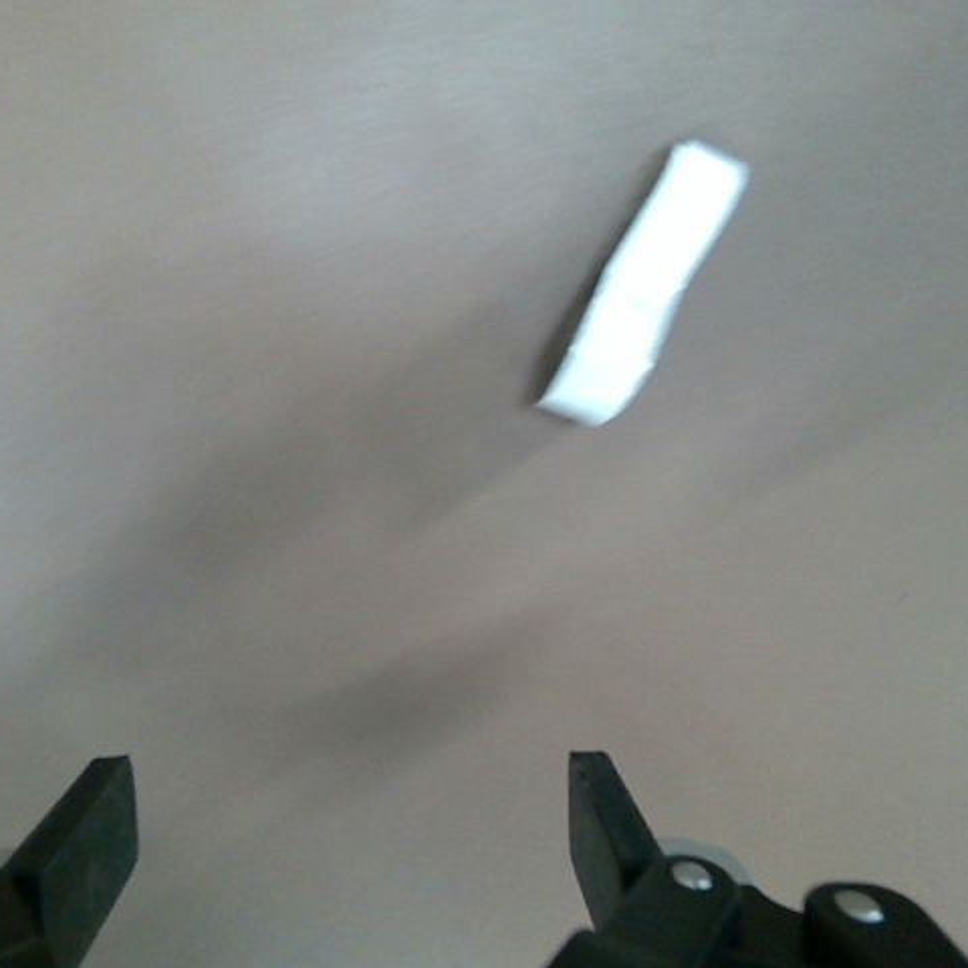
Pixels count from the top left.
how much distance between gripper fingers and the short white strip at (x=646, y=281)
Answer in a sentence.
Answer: The distance separating the short white strip at (x=646, y=281) from the fingertips is 13.7 centimetres.
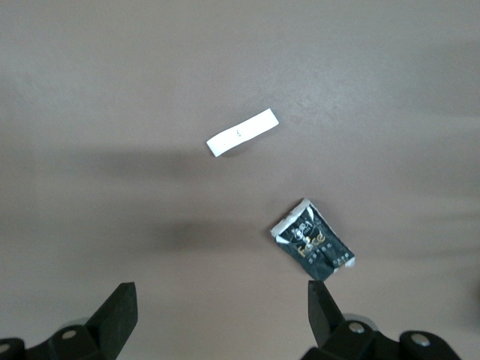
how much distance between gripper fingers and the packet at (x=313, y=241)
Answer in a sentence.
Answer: The distance separating the packet at (x=313, y=241) from the fingertips is 14.2 centimetres.
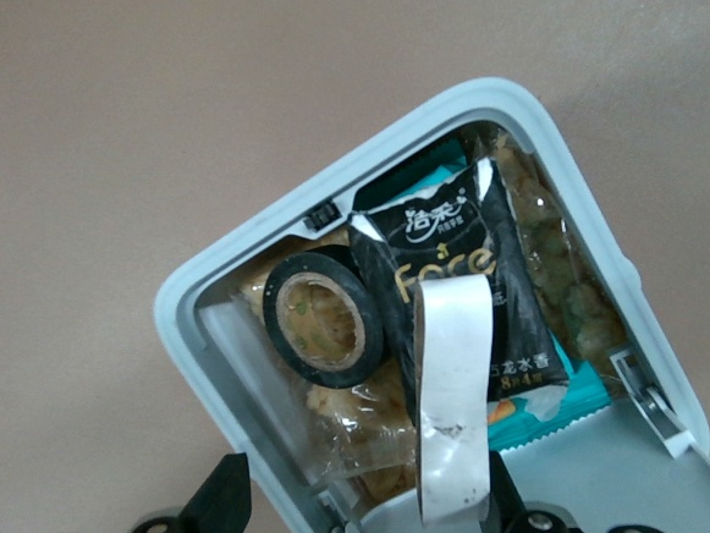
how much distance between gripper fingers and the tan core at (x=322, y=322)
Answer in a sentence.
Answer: The distance separating the tan core at (x=322, y=322) from the fingertips is 5.5 centimetres.
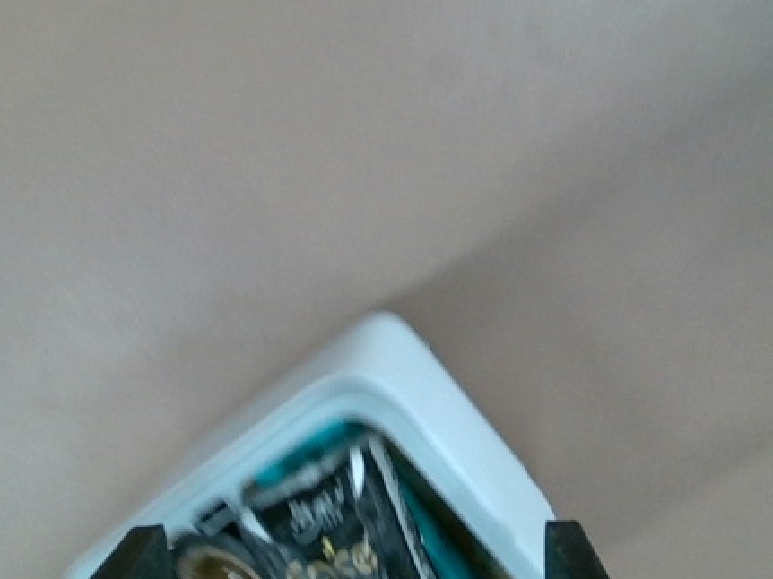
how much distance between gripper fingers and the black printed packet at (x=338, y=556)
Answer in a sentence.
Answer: The distance separating the black printed packet at (x=338, y=556) from the fingertips is 7.4 centimetres.
